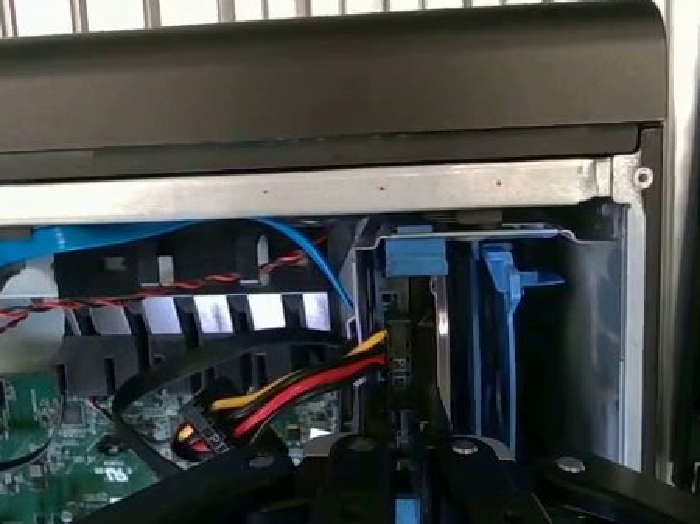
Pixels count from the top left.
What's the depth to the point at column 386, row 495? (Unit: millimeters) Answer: 93 mm
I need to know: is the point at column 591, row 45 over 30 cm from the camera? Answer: No
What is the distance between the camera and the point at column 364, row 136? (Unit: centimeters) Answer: 14.6 cm
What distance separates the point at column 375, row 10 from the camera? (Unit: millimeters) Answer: 308 mm
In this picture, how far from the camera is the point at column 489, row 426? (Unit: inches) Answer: 8.4 in
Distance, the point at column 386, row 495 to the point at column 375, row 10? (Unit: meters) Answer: 0.271 m
